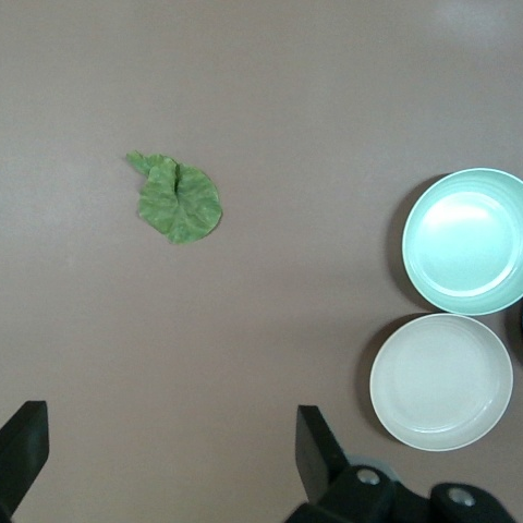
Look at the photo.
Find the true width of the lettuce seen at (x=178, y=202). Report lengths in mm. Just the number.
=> 107
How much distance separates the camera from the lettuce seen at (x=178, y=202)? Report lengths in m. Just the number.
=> 0.578
